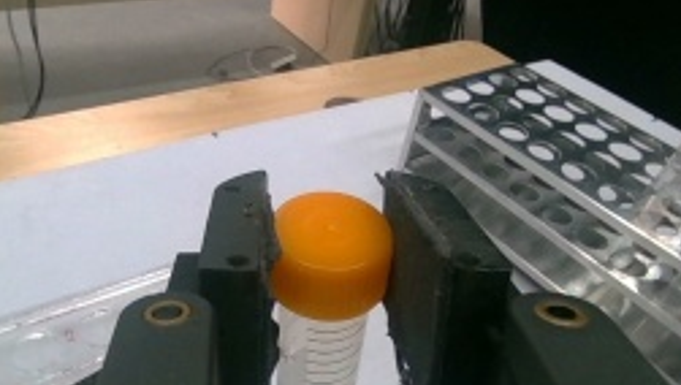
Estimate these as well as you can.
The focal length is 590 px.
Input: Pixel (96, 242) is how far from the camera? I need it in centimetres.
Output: Its depth is about 32.9 centimetres.
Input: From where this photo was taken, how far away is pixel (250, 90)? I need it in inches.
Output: Around 21.2 inches.
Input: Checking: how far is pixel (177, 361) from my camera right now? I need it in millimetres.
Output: Estimated at 60 millimetres.
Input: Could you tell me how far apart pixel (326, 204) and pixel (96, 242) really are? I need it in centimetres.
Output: They're about 27.6 centimetres apart.
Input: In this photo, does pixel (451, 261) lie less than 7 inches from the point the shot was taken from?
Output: yes
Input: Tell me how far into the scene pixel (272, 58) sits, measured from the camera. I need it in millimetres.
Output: Around 2095 millimetres.
